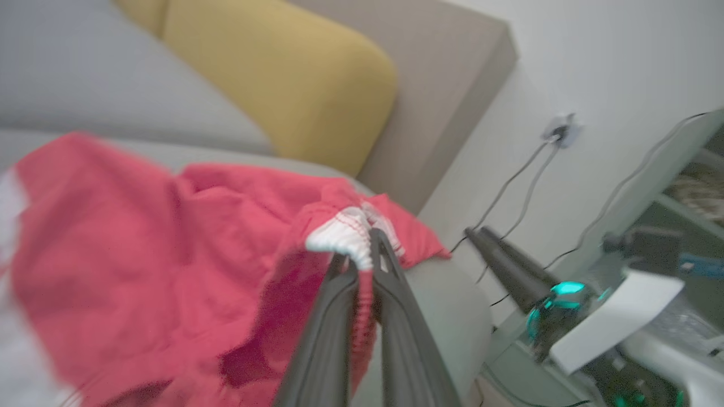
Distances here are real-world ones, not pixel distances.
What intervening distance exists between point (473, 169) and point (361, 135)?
1.471 feet

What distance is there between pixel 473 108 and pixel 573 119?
0.31m

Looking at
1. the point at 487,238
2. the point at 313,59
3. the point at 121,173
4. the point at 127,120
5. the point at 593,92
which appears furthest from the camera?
the point at 593,92

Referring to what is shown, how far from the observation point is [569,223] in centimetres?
89.4

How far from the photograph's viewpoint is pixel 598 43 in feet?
2.60

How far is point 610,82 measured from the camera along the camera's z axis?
79.0 centimetres

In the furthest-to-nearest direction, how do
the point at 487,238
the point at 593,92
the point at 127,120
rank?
the point at 593,92 → the point at 127,120 → the point at 487,238

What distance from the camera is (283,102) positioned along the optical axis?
2.554 feet

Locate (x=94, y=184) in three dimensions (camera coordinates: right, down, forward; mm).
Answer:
(-209, -25, 207)

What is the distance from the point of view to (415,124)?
0.90m

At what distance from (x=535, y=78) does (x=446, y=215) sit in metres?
0.55

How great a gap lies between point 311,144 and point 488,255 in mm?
642

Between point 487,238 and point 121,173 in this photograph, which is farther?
point 487,238

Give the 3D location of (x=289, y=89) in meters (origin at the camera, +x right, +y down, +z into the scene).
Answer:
(-0.203, -0.354, 0.766)

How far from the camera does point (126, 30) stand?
2.537ft

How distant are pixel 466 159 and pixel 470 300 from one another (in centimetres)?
70.1

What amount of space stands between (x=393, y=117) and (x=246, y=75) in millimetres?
494

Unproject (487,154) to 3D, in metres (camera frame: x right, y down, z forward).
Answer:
(0.457, -0.228, 1.006)

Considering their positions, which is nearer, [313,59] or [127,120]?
[127,120]

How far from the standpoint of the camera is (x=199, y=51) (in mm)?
1025

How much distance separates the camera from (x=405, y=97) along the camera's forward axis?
91.2cm

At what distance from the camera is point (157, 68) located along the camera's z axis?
0.63 meters
